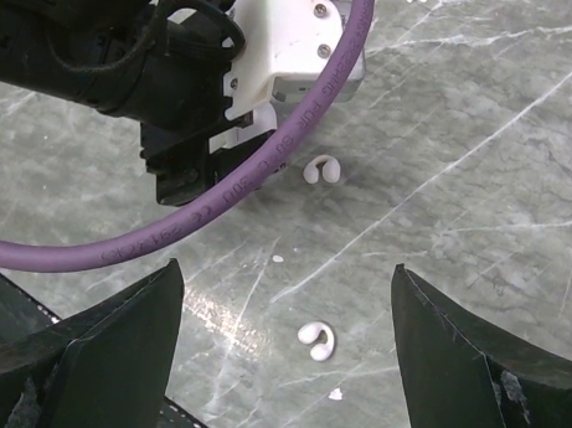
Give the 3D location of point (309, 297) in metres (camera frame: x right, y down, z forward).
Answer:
(0.018, 0.062, 0.361)

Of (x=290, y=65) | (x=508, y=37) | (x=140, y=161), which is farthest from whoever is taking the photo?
(x=140, y=161)

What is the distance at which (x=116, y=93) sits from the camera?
23.4 cm

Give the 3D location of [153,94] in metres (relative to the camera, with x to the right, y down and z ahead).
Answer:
(-0.066, -0.059, 0.245)

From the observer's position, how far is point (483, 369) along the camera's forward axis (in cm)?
7.4

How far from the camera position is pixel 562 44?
1.152 ft

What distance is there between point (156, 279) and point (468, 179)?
10.96 inches

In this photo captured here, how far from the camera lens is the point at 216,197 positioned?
167 mm

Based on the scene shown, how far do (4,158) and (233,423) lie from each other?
303 millimetres

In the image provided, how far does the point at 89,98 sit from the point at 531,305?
30.2 centimetres

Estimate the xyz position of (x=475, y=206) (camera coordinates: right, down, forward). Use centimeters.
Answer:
(13.7, -0.5, 34.6)

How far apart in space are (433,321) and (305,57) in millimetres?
147

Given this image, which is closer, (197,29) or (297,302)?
(197,29)

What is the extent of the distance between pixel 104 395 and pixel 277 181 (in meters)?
0.294

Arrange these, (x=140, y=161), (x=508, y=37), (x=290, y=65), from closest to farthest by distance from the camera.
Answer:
1. (x=290, y=65)
2. (x=508, y=37)
3. (x=140, y=161)

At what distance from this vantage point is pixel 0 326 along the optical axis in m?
0.408

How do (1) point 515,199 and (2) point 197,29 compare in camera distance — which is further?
(1) point 515,199

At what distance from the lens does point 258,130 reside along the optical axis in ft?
0.754

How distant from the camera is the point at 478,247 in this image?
342 millimetres

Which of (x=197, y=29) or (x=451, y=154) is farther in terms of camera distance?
(x=451, y=154)

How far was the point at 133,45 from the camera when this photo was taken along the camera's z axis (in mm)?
215

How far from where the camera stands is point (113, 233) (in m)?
0.402

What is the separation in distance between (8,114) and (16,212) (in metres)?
0.091
